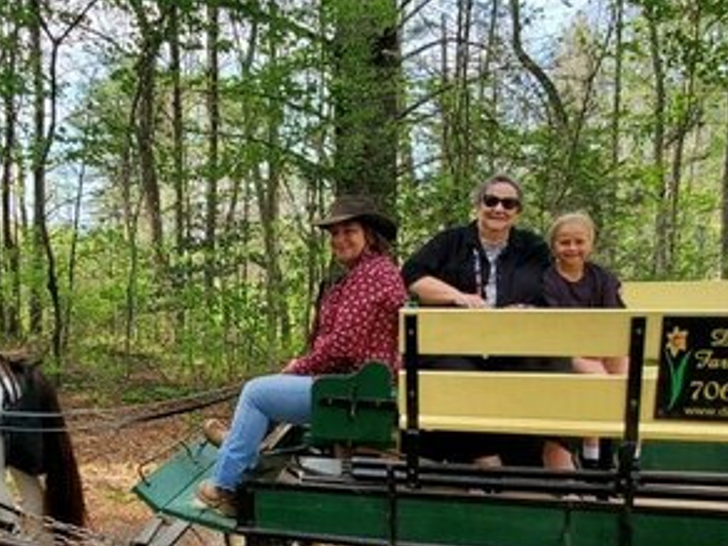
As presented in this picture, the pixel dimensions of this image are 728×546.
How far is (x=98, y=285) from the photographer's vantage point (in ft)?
35.8

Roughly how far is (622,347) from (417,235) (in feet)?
21.3

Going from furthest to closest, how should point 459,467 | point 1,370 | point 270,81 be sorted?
1. point 270,81
2. point 1,370
3. point 459,467

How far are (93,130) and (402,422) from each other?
7170mm

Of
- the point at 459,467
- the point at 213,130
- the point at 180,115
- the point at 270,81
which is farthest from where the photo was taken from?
the point at 180,115

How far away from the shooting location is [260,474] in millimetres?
2750

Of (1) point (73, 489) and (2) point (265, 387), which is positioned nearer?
(2) point (265, 387)

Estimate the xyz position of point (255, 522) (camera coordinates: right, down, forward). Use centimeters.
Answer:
(-41, 91, 265)

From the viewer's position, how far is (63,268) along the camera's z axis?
9.47 m

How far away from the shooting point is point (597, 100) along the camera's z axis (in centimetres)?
1139

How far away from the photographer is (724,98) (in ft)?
31.8

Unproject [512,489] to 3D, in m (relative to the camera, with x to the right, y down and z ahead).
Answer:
(0.46, 0.72, 2.52)

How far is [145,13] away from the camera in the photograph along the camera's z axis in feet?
27.7

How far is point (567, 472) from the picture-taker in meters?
2.49

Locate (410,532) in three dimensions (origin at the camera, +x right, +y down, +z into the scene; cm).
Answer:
(14, 89, 255)

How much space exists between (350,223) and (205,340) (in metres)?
6.12

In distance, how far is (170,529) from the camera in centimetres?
328

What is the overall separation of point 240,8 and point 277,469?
5.55 m

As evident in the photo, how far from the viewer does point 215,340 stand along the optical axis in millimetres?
8768

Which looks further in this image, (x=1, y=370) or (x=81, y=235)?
(x=81, y=235)

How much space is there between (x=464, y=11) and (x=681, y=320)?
8.63 m

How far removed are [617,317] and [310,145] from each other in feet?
18.4

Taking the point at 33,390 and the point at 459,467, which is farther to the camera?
the point at 33,390
